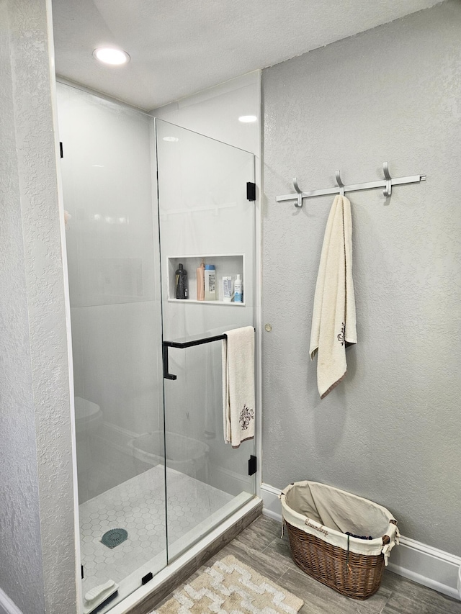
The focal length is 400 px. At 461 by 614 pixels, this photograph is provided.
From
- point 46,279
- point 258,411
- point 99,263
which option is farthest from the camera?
point 258,411

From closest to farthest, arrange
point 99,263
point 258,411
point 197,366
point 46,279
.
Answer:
point 46,279
point 99,263
point 197,366
point 258,411

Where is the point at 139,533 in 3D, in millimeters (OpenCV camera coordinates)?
(-382, 952, 1663)

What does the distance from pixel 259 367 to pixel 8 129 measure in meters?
1.51

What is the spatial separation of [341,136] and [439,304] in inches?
33.0

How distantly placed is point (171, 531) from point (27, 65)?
5.96 feet

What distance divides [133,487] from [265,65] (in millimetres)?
2030

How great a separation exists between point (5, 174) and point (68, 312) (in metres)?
0.45

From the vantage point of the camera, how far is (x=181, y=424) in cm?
179

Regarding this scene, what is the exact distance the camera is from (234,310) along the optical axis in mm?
1993

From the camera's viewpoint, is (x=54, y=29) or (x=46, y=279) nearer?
(x=46, y=279)

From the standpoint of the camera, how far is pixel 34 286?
1183 millimetres

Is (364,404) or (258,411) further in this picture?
(258,411)

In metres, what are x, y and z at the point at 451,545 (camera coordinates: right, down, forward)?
(0.89, 0.97, 1.60)

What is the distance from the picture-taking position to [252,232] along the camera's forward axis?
2066 millimetres

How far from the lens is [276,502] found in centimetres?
211

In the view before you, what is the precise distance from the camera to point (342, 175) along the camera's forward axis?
5.78 feet

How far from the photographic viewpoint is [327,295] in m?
1.72

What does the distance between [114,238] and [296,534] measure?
1463mm

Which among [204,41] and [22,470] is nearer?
[22,470]

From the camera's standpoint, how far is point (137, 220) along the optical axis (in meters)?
1.60

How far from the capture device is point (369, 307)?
1.73 m

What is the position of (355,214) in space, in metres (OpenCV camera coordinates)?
(0.55, -0.41, 1.74)
